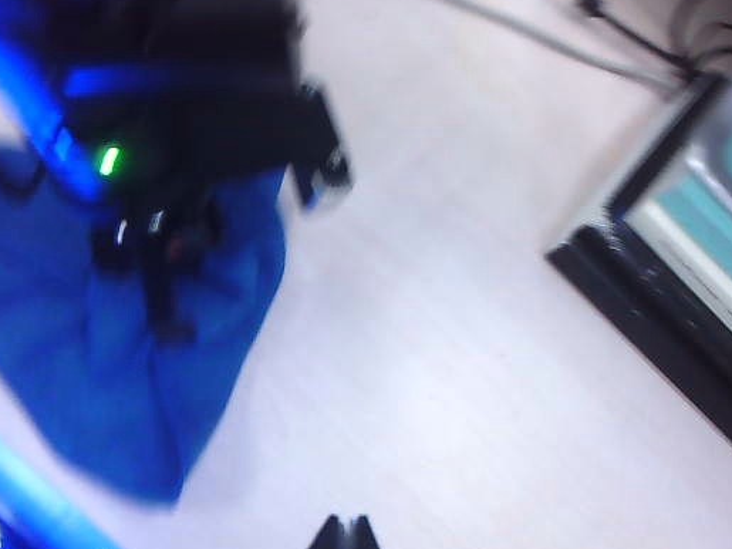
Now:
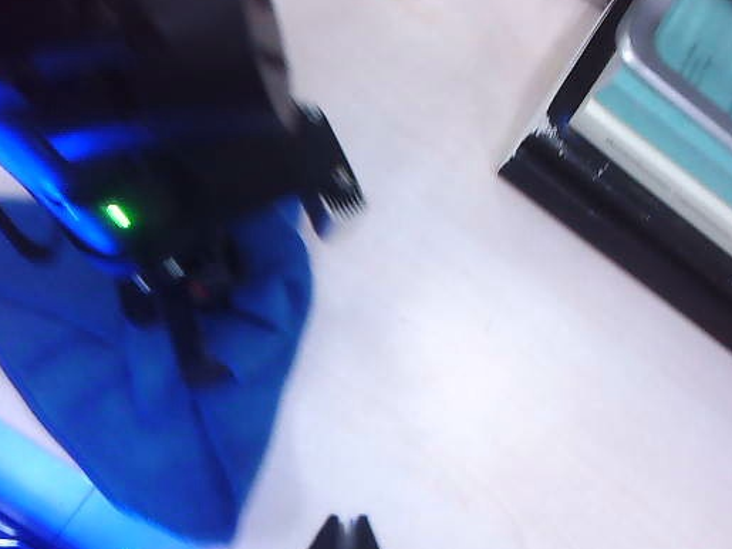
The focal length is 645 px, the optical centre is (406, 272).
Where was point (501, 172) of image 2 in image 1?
[547, 255]
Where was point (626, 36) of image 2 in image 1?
[696, 142]
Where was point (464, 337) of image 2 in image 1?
[491, 421]
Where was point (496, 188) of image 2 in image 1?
[539, 268]
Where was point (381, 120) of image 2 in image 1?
[437, 187]
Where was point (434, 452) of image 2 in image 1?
[446, 539]
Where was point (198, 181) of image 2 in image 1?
moved
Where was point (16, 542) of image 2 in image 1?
[0, 542]
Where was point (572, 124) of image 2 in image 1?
[627, 220]
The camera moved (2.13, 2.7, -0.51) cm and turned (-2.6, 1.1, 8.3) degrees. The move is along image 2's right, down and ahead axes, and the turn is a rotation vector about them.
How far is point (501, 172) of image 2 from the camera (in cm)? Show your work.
Match in image 1: (547, 255)
Lens distortion: small
Corrected for the turn = (547, 255) rotated by (2.6, -1.1, -8.3) degrees = (528, 207)
Parallax in y = 207 - 172 = 35 px
Pixels from centre = 207 - 272 = -65 px
Depth = (focal length · move down - pixels from centre · move ahead) / parallax = (645 · 2.7 - (-65) · (-0.51)) / 35 = (1741.5 - 33.15) / 35 = 1708.35 / 35 = 48.8 cm
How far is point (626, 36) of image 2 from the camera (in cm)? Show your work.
Match in image 1: (696, 142)
Lens distortion: small
Corrected for the turn = (696, 142) rotated by (2.6, -1.1, -8.3) degrees = (661, 73)
Parallax in y = 73 - 36 = 37 px
Pixels from centre = 73 - 272 = -199 px
Depth = (focal length · move down - pixels from centre · move ahead) / parallax = (645 · 2.7 - (-199) · (-0.51)) / 37 = (1741.5 - 101.49) / 37 = 1640.01 / 37 = 44.3 cm
